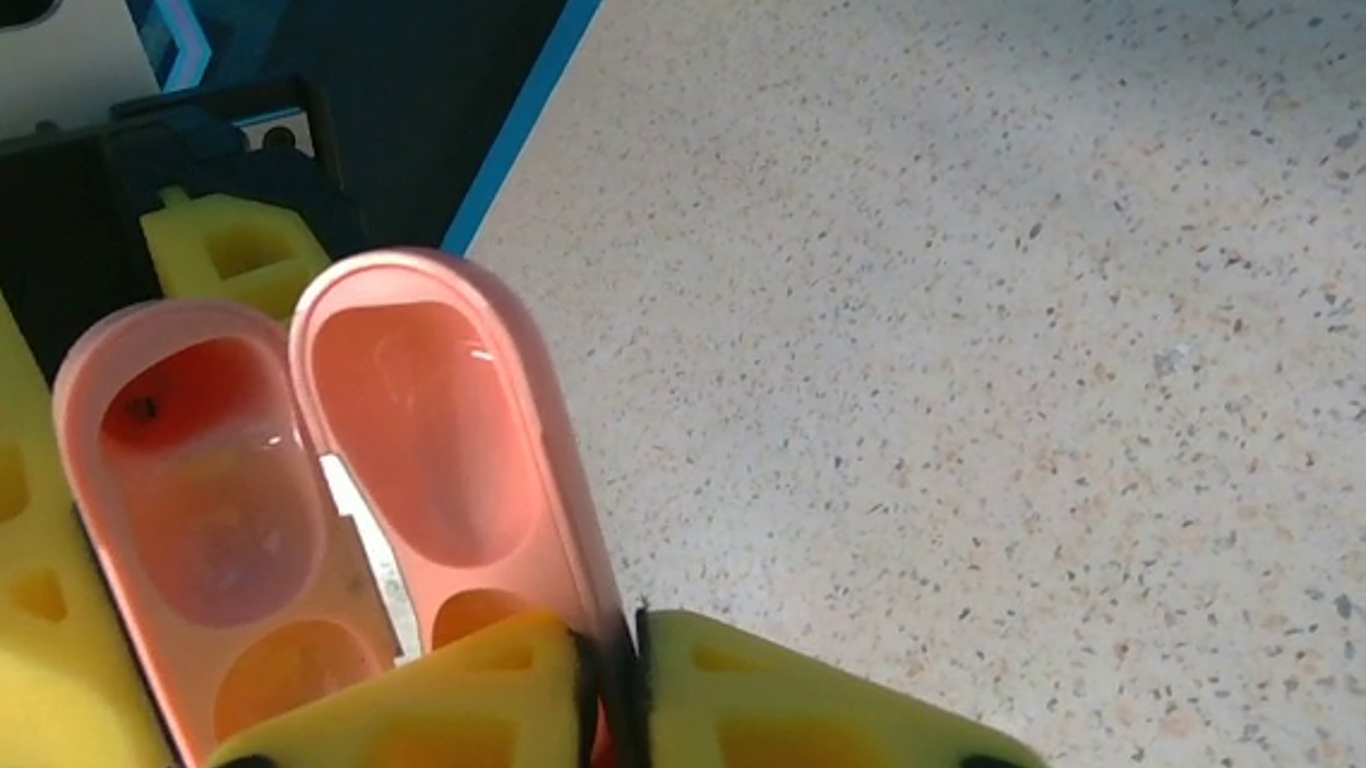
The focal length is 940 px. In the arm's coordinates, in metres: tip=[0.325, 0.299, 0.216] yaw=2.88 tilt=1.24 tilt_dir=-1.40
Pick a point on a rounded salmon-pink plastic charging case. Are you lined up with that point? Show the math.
Rounded salmon-pink plastic charging case: at (418, 380)
Spot straight below the gripper: (615, 656)
Error right in the picture ≈ 0.001 m
Error up in the picture ≈ 0.022 m
Picture right, in the arm's axes = (cos(yaw), sin(yaw)) = (cos(2.88), sin(2.88)) = (-0.966, 0.259)
Picture up, in the arm's axes = (-sin(yaw), cos(yaw)) = (-0.259, -0.966)
Move = error right × picture right + error up × picture up = 0.001 × (-0.966, 0.259) + 0.022 × (-0.259, -0.966) = (-0.007, -0.021) m
Goal = tip + move = (0.325, 0.299) + (-0.007, -0.021) = (0.318, 0.278) m
Distance to move = √((-0.007)² + (-0.021)²) = 0.022 m
Lined up (within 0.02 m)? 0.022 ≥ 0.02, so no
